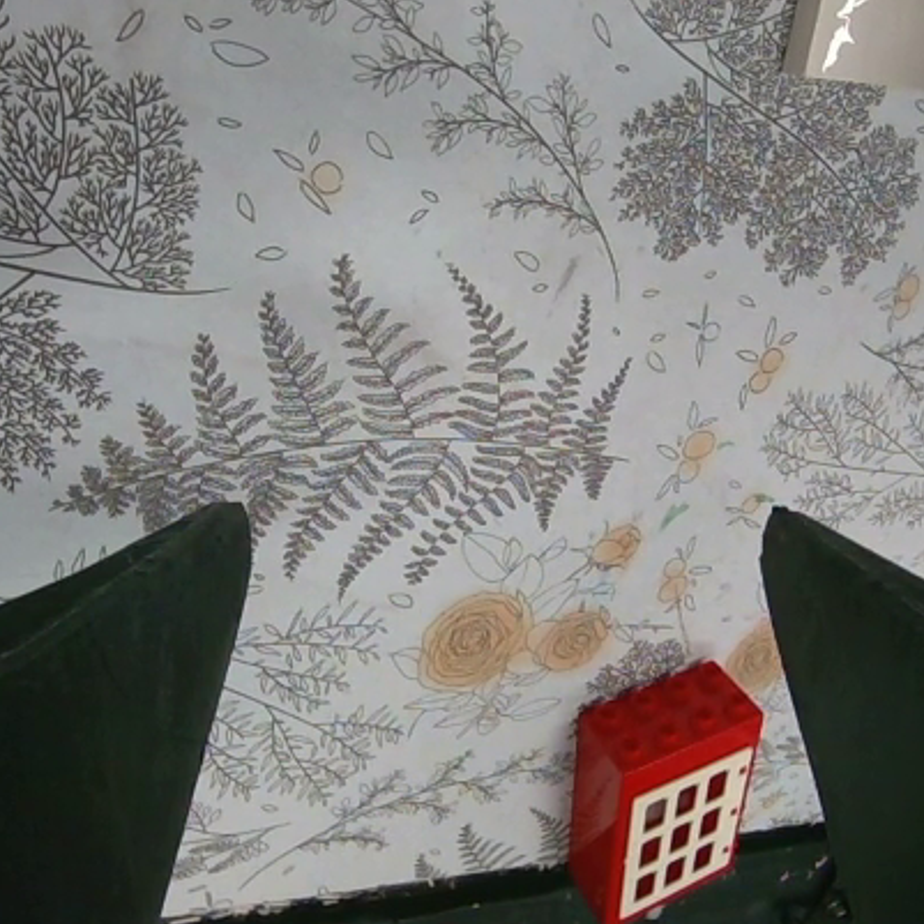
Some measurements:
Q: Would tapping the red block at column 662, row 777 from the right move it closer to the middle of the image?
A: Yes.
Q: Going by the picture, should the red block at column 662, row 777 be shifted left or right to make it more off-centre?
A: Right.
